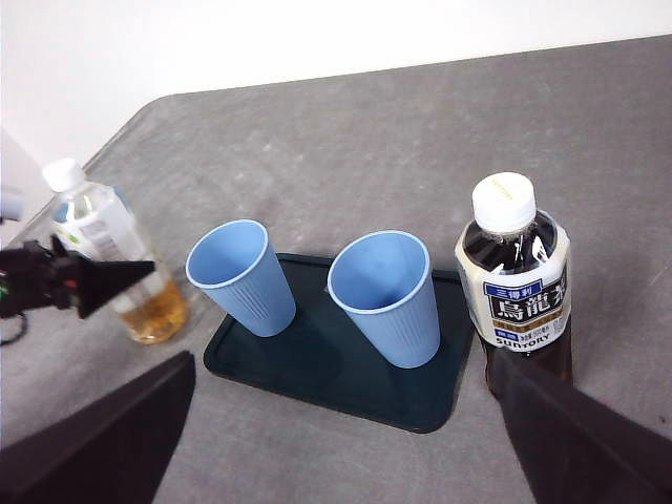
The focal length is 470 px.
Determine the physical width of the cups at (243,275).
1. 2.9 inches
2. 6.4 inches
1. 2.9 inches
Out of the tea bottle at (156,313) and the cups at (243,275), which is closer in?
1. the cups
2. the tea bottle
1. the cups
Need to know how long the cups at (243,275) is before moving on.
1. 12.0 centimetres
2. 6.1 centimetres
1. 12.0 centimetres
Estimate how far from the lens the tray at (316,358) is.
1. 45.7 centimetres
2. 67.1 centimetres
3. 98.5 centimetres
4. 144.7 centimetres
1. 45.7 centimetres
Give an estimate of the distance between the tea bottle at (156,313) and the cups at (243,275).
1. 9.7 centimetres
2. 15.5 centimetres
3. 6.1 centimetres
2. 15.5 centimetres
